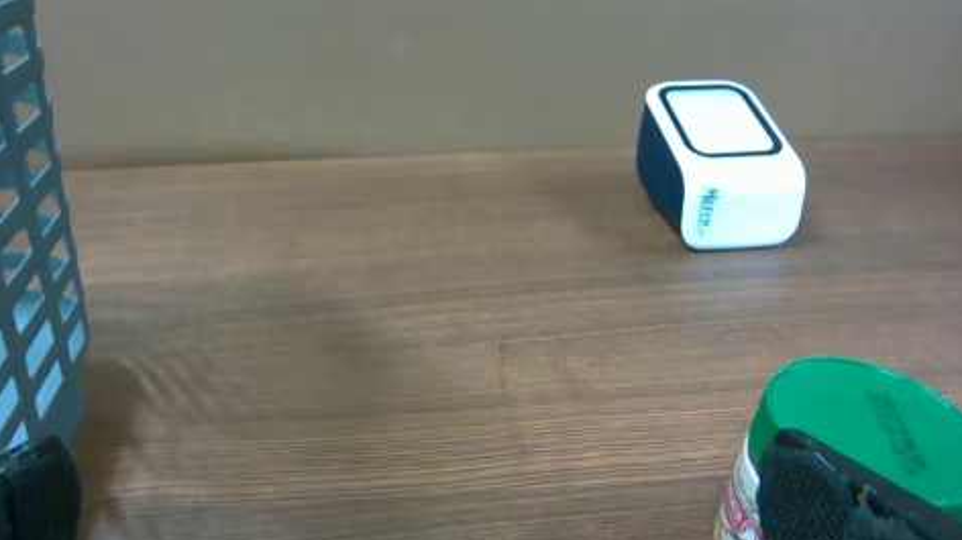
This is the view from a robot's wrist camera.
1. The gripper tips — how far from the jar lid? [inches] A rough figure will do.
approx 8 inches
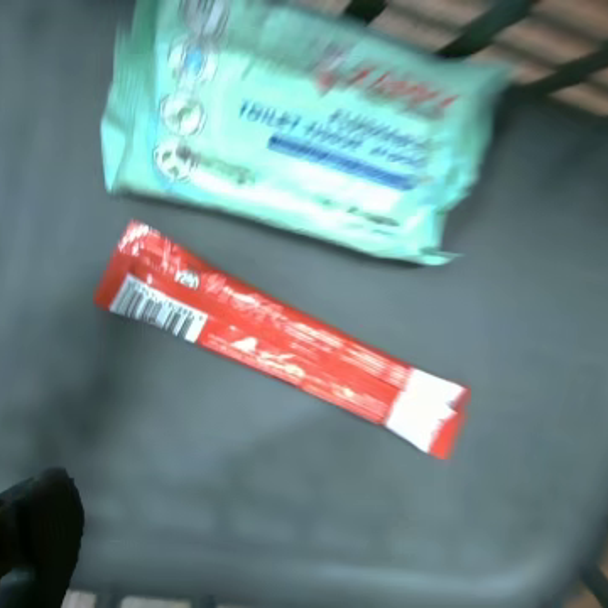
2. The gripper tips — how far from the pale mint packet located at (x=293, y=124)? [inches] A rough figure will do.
approx 5 inches
